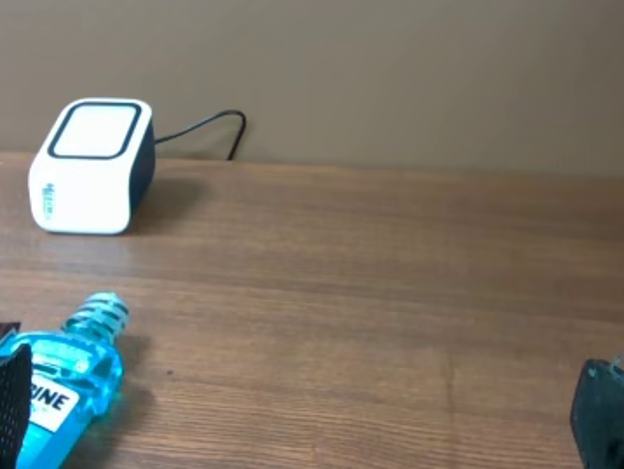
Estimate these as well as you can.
> Which side would I find the bottle on relative to my fingers, left or right?
Confirmed: left.
> how far ahead of the gripper tips is the bottle along its axis
6.5 in.
